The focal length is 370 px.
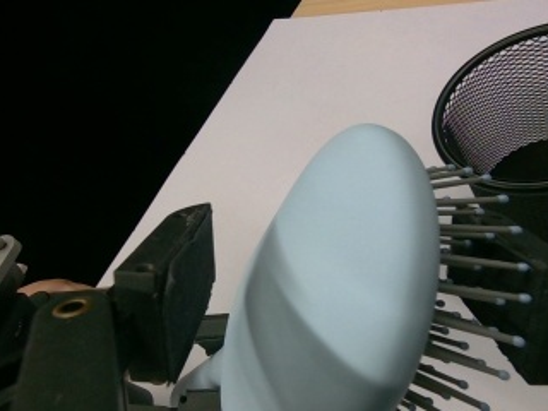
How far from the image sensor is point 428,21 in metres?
0.356

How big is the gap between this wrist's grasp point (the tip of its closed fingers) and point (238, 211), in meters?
0.300

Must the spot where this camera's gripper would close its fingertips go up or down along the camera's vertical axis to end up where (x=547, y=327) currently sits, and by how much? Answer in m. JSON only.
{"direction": "down", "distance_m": 0.017}

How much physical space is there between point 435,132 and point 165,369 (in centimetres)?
16.0

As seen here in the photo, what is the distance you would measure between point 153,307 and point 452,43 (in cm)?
35.3

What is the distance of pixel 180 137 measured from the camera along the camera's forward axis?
121.7 centimetres

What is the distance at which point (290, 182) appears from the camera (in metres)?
0.376

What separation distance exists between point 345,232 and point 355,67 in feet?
1.213

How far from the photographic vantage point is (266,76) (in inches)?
19.60

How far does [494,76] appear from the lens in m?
0.189

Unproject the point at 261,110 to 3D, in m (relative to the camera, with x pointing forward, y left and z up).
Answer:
(0.469, 0.015, 0.119)

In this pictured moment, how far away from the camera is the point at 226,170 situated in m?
0.456

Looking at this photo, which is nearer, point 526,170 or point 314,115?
point 526,170

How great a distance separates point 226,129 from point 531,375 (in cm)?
46.3

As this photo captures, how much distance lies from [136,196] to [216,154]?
78.2cm

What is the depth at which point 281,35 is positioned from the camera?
52.2 cm

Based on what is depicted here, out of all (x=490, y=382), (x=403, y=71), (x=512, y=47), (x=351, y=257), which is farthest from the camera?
(x=403, y=71)

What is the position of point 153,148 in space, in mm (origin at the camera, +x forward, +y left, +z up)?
(1168, 368, 176)

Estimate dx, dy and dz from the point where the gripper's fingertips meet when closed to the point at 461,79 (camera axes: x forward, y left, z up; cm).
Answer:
(7.3, -8.0, 7.1)

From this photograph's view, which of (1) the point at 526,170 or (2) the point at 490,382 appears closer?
(2) the point at 490,382

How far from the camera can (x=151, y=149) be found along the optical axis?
1167 millimetres

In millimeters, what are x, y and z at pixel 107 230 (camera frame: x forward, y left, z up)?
(1161, 503, -75)

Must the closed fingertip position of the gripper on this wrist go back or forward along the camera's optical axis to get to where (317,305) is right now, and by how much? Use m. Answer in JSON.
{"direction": "back", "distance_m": 0.047}

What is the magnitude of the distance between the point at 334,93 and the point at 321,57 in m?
0.074

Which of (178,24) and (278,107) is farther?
(178,24)

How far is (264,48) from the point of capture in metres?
0.534

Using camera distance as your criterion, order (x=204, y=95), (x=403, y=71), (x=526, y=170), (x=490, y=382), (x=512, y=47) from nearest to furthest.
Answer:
(x=512, y=47) → (x=490, y=382) → (x=526, y=170) → (x=403, y=71) → (x=204, y=95)
